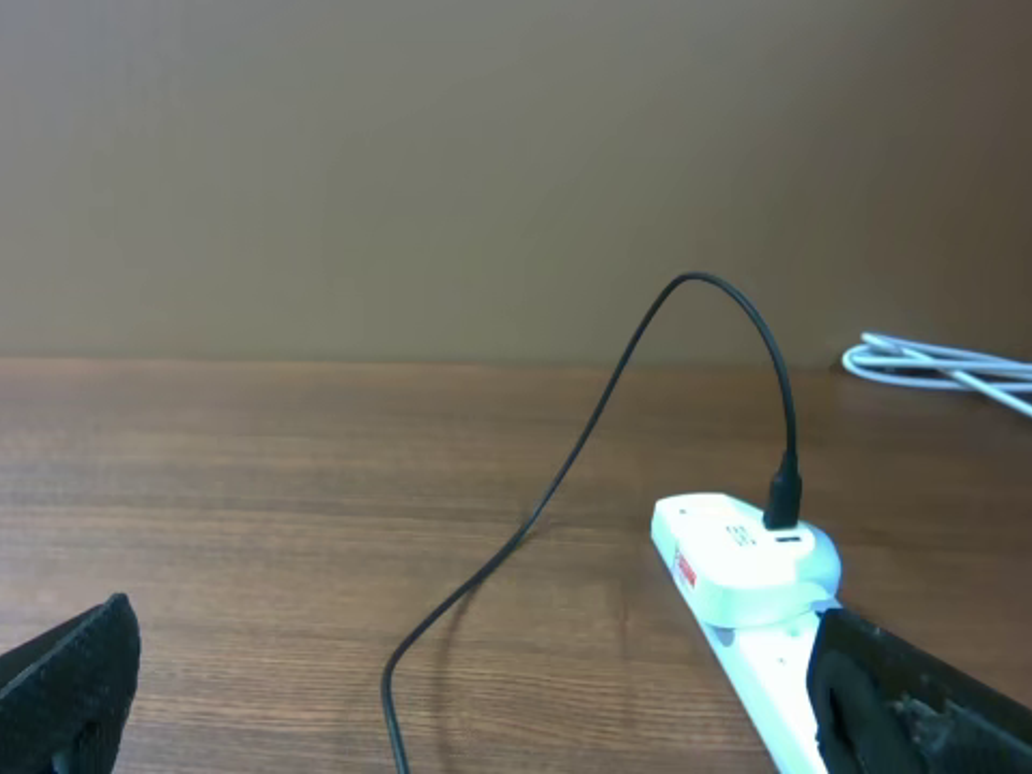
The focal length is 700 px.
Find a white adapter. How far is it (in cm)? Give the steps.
Position in the image: (755, 577)
Opposite edges: (713, 652), (839, 582)
Apparent size = √((839 - 713)² + (652 - 582)²) = 144 px
Physical size ≈ 6.4 cm
Depth = focal length · physical size / apparent size = 700 · 6.4 / 144 = 31.1 cm
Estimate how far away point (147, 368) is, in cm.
62.3
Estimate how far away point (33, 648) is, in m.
0.077
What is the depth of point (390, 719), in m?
0.295
